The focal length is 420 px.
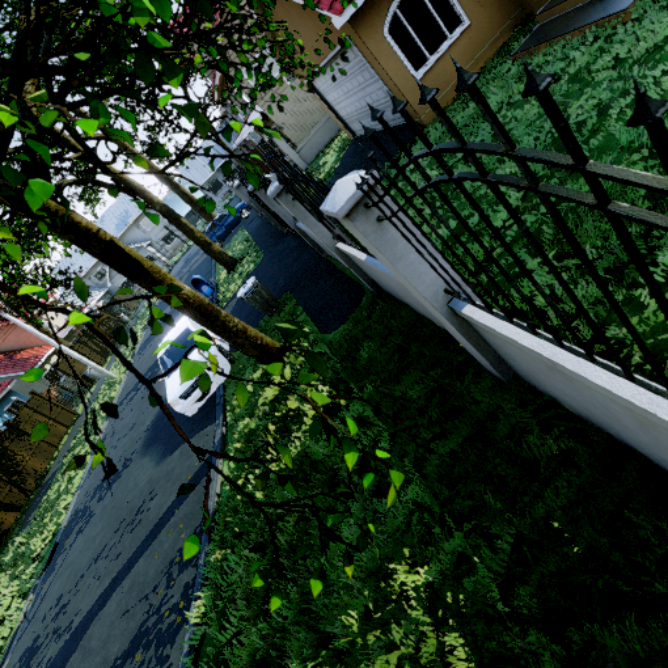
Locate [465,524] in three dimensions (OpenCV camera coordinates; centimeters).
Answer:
(112, 159, 353)

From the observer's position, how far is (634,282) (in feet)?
12.6

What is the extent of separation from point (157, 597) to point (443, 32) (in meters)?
13.1

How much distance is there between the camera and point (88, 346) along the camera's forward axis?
33.2 meters

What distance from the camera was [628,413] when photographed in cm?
229

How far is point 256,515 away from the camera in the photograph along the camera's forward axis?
19.5 ft

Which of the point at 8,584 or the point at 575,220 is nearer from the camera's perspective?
the point at 575,220

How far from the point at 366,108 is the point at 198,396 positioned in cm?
978

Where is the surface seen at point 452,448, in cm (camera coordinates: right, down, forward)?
(118, 112, 412)

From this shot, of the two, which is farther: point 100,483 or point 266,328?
point 100,483

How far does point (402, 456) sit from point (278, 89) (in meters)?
24.4

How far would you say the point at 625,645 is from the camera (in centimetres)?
241

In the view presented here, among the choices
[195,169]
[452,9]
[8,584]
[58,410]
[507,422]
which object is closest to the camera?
[507,422]

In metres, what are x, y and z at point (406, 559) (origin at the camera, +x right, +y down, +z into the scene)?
(0.67, 2.02, 3.84)

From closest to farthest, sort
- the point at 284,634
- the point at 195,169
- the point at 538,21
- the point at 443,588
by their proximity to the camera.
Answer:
1. the point at 443,588
2. the point at 284,634
3. the point at 538,21
4. the point at 195,169

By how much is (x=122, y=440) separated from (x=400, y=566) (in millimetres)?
13386

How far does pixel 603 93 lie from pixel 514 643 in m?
6.72

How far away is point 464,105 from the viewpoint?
9352mm

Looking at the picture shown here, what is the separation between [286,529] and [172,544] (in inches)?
132

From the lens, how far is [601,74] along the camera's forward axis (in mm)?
5748

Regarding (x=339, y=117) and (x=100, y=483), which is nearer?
(x=100, y=483)

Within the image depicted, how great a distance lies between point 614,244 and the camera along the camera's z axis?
3.67 meters

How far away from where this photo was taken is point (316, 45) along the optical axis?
1142 centimetres
